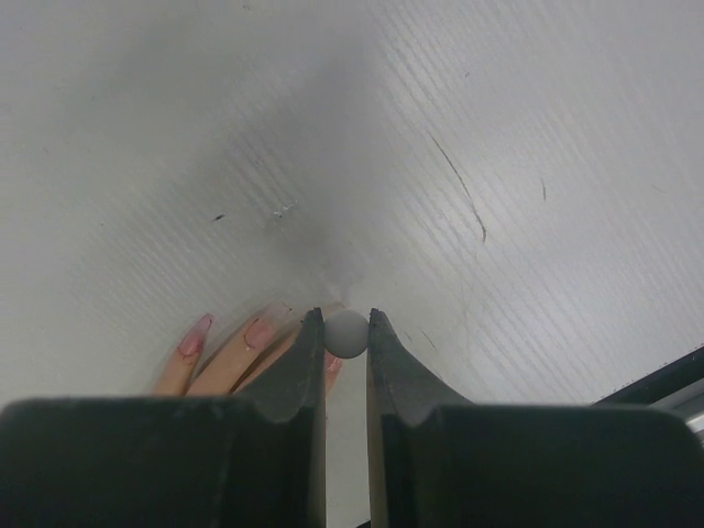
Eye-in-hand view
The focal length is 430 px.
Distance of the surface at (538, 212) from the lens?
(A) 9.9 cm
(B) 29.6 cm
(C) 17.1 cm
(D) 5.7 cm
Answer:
(C)
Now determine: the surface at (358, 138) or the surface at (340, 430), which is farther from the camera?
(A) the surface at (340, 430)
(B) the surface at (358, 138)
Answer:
(A)
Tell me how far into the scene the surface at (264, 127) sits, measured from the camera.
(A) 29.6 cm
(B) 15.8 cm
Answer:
(B)
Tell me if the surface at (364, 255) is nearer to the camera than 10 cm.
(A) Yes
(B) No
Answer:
(B)
